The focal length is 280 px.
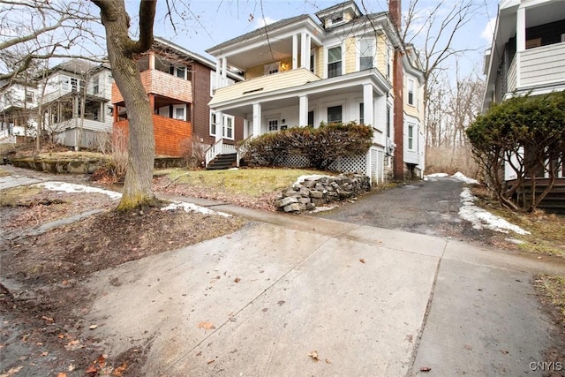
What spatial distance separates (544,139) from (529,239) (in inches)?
98.7

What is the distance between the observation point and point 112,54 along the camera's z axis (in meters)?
5.48

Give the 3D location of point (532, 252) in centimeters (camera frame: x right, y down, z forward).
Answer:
(379, 96, 431)

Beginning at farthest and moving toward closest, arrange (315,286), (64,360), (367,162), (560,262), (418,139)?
(418,139)
(367,162)
(560,262)
(315,286)
(64,360)

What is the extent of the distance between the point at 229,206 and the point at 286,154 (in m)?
5.74

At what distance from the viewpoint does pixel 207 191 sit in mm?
9188

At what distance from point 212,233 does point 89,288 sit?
6.60 feet

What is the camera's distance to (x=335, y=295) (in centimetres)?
298

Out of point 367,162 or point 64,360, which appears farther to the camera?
point 367,162

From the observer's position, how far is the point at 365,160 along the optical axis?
37.6 feet

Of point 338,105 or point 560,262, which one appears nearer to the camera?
point 560,262

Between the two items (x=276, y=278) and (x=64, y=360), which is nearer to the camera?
(x=64, y=360)

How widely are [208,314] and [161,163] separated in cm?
1370

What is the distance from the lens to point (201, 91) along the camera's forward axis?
66.8 ft

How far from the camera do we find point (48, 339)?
2.47 meters

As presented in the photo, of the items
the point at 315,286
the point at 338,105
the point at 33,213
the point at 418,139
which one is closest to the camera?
the point at 315,286

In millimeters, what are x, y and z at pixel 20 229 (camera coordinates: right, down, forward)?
(-5136, 797, 5578)

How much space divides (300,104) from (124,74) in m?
9.01

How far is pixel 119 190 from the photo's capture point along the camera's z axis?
919cm

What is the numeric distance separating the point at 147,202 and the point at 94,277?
86.8 inches

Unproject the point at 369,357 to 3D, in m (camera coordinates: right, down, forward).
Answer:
(0.65, 1.25, 2.12)

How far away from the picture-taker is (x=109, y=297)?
3172mm

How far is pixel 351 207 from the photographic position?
7.87 meters
